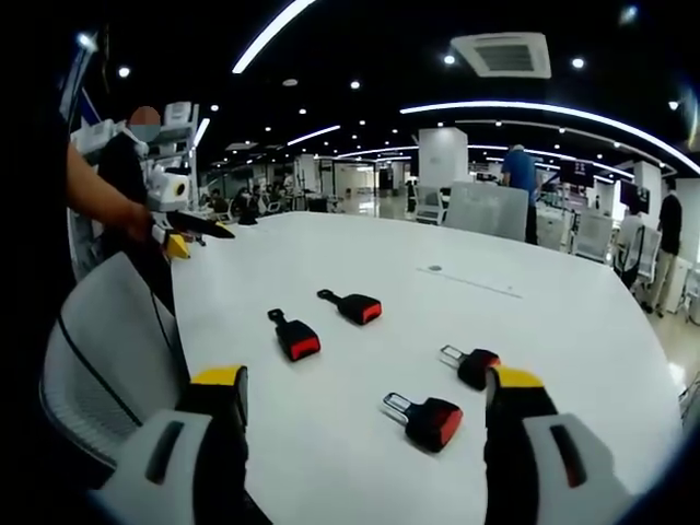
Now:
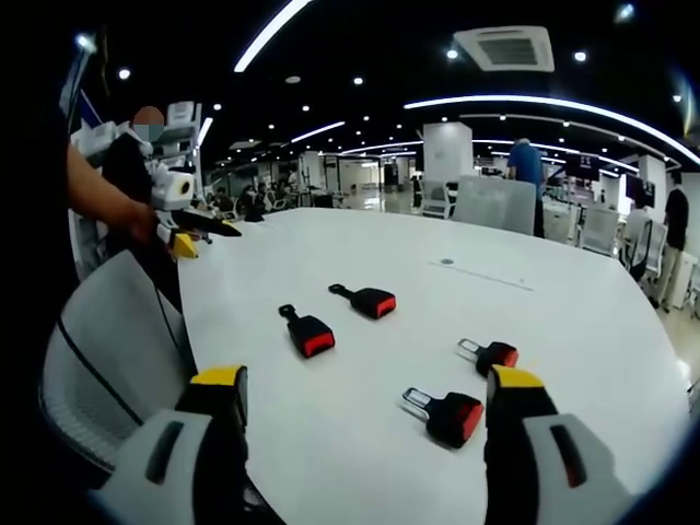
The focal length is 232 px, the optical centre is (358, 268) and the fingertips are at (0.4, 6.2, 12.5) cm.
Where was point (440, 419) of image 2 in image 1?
[419, 424]
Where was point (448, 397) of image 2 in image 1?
[428, 402]
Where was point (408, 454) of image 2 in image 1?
[390, 458]
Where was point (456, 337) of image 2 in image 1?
[440, 343]
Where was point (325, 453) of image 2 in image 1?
[309, 454]
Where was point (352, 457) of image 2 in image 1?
[335, 459]
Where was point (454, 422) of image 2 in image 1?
[432, 427]
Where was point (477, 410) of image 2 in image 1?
[455, 415]
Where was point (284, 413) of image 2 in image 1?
[271, 415]
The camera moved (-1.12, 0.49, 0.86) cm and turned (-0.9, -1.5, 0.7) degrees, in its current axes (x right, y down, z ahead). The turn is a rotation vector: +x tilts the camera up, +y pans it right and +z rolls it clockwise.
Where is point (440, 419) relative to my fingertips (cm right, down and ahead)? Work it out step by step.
Match in image 1: (419, 424)
Lens distortion: too large to triangulate
Depth by eye ≈ 16.6 cm
Right of the camera ≈ 7.4 cm
Down from the camera ≈ 13.6 cm
Offset = (right, down, depth) − fingertips = (7.4, 13.6, 16.6) − (0.4, 6.2, 12.5) = (7.0, 7.4, 4.1) cm
Would closing now pinch that exact spot? no
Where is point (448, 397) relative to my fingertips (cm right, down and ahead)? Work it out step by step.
Match in image 1: (428, 402)
Lens distortion: too large to triangulate
Depth by eye ≈ 18.8 cm
Right of the camera ≈ 8.8 cm
Down from the camera ≈ 12.6 cm
Offset = (right, down, depth) − fingertips = (8.8, 12.6, 18.8) − (0.4, 6.2, 12.5) = (8.4, 6.4, 6.3) cm
Would closing now pinch that exact spot? no
